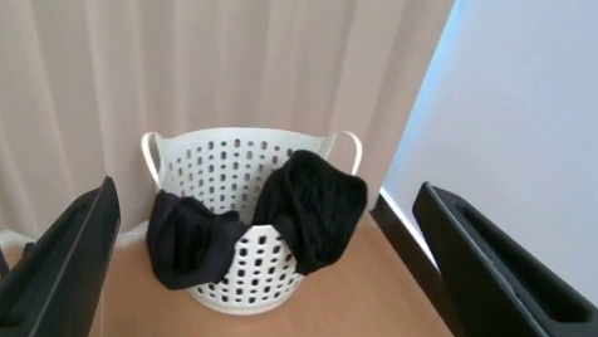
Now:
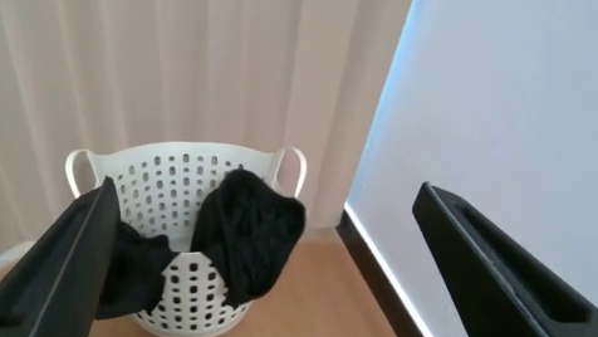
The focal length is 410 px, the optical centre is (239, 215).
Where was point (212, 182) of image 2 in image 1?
[260, 166]
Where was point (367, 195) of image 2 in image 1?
[405, 180]
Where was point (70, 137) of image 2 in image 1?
[136, 122]
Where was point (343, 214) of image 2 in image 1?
[379, 198]
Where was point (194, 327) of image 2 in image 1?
[252, 300]
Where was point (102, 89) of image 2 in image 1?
[168, 77]
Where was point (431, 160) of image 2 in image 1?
[475, 143]
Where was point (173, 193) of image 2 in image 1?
[223, 176]
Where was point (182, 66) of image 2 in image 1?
[243, 55]
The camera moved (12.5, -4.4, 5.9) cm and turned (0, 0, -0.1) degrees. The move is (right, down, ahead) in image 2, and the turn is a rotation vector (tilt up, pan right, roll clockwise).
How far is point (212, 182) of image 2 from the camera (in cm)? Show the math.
Same point in image 1: (260, 166)
Lens distortion: small
Without the rotation = (260, 166) rotated by (0, 0, 0.1) degrees = (260, 166)
Disparity in x = 260 - 212 = 48 px
Pixels from centre = 260 - 239 = 21 px
Depth = (focal length · move right - pixels from centre · move ahead) / disparity = (410 · 12.5 - 21 · 5.9) / 48 = (5125 - 123.9) / 48 = 5001.1 / 48 = 104.2 cm
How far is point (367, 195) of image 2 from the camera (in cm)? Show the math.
Same point in image 1: (405, 180)
Lens distortion: small
Without the rotation = (405, 180) rotated by (0, 0, 0.1) degrees = (405, 180)
Disparity in x = 405 - 367 = 38 px
Pixels from centre = 405 - 239 = 166 px
Depth = (focal length · move right - pixels from centre · move ahead) / disparity = (410 · 12.5 - 166 · 5.9) / 38 = (5125 - 979.4) / 38 = 4145.6 / 38 = 109.1 cm
